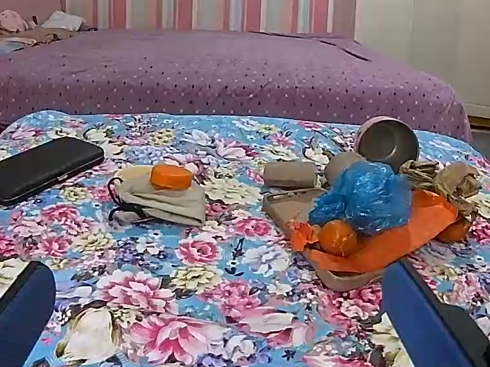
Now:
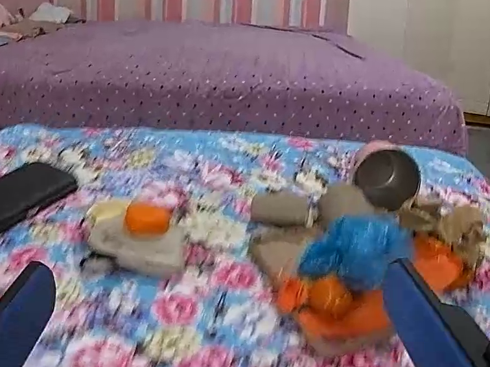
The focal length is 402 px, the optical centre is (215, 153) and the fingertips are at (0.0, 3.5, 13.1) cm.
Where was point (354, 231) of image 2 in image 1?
[356, 179]
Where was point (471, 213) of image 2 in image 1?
[465, 168]
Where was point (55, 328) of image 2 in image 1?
[87, 265]
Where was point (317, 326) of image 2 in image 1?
[327, 263]
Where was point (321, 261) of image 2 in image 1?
[328, 209]
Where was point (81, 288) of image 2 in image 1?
[110, 237]
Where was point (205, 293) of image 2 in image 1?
[224, 240]
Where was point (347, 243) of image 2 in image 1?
[351, 190]
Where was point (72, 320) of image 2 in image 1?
[103, 259]
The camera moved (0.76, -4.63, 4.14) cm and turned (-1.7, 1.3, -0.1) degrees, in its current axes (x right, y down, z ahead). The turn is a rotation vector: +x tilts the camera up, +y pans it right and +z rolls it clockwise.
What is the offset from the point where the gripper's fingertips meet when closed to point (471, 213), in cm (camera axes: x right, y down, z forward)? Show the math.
In image 1: (465, 168)
Lens distortion: too large to triangulate
Depth ≈ 28.8 cm
Right of the camera ≈ 21.7 cm
Down from the camera ≈ 5.1 cm
From the fingertips = (right, down, depth) - fingertips = (21.7, 5.1, 28.8) - (0.0, 3.5, 13.1) = (21.7, 1.6, 15.7) cm
Between the fingers? no
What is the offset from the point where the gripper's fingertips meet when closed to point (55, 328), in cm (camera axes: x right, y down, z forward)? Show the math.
In image 1: (87, 265)
Lens distortion: too large to triangulate
Depth ≈ 25.2 cm
Right of the camera ≈ -11.5 cm
Down from the camera ≈ 12.6 cm
From the fingertips = (right, down, depth) - fingertips = (-11.5, 12.6, 25.2) - (0.0, 3.5, 13.1) = (-11.5, 9.1, 12.1) cm
Between the fingers? no
